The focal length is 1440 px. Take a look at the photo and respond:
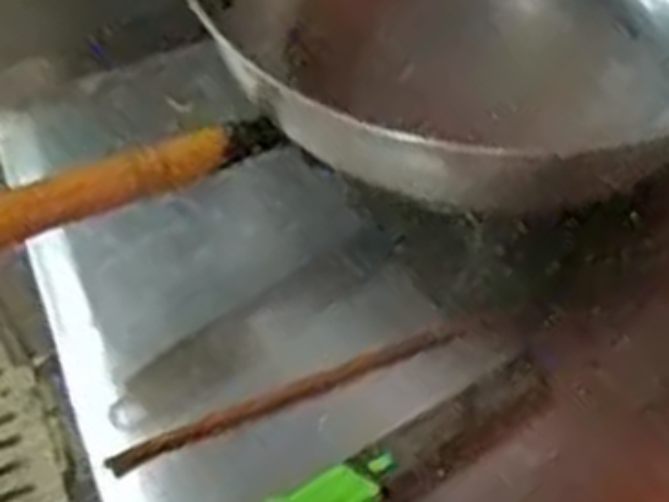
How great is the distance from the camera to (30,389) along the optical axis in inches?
69.34

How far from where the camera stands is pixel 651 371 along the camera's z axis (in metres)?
0.787

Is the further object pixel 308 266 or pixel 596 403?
pixel 308 266

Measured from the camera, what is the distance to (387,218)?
0.878m

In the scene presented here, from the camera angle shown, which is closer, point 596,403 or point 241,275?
point 596,403

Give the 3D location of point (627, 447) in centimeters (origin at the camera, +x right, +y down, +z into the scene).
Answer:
(16.0, 10.7, 77.4)

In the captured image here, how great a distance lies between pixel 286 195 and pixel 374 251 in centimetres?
6.5

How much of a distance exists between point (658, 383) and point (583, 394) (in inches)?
1.64

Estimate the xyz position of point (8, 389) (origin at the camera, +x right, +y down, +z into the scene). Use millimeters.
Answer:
(-398, 170, 1773)

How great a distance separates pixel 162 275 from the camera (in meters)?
0.879

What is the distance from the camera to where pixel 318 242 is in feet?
2.896

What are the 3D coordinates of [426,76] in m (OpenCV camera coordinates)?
(0.063, -0.120, 0.991)

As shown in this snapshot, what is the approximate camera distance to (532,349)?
31.73 inches

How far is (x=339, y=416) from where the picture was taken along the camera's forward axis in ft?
2.829

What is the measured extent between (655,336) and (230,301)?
261mm

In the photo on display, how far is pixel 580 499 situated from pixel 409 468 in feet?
0.310

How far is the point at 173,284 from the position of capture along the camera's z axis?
0.881m

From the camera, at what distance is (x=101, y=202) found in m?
0.849

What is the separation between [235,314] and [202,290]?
26 millimetres

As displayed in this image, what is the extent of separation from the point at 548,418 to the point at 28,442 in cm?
107.8
